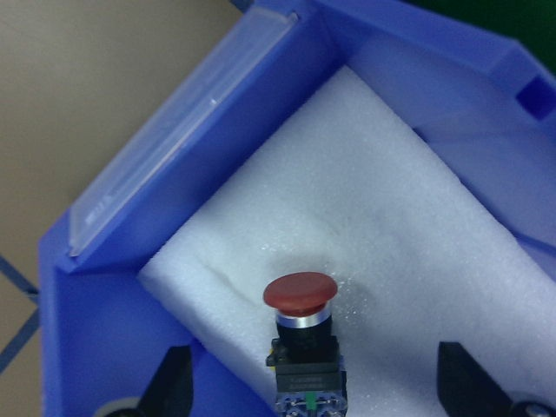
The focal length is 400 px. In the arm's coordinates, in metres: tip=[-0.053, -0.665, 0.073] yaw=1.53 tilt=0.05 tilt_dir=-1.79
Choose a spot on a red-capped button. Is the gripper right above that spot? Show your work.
Red-capped button: at (300, 294)
Where the gripper would land: (310, 334)
Error right in the image ≈ -0.005 m
Error up in the image ≈ 0.018 m
Image right, in the arm's axes = (cos(yaw), sin(yaw)) = (cos(1.53), sin(1.53)) = (0.041, 0.999)
Image up, in the arm's axes = (-sin(yaw), cos(yaw)) = (-0.999, 0.041)
Move = error right × image right + error up × image up = -0.005 × (0.041, 0.999) + 0.018 × (-0.999, 0.041) = (-0.018, -0.004) m
Goal = tip + move = (-0.053, -0.665) + (-0.018, -0.004) = (-0.071, -0.669) m
Distance to move = √((-0.018)² + (-0.004)²) = 0.018 m
Lined up (within 0.02 m)? 0.018 < 0.02, so yes
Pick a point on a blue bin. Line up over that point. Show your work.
Blue bin: at (464, 84)
Where the gripper would land: (310, 334)
Error right in the image ≈ 0.041 m
Error up in the image ≈ 0.096 m
Image right, in the arm's axes = (cos(yaw), sin(yaw)) = (cos(1.53), sin(1.53)) = (0.041, 0.999)
Image up, in the arm's axes = (-sin(yaw), cos(yaw)) = (-0.999, 0.041)
Move = error right × image right + error up × image up = 0.041 × (0.041, 0.999) + 0.096 × (-0.999, 0.041) = (-0.094, 0.045) m
Goal = tip + move = (-0.053, -0.665) + (-0.094, 0.045) = (-0.147, -0.620) m
Distance to move = √((-0.094)² + 0.045²) = 0.104 m
Lined up already (within 0.02 m)? 0.104 ≥ 0.02, so no
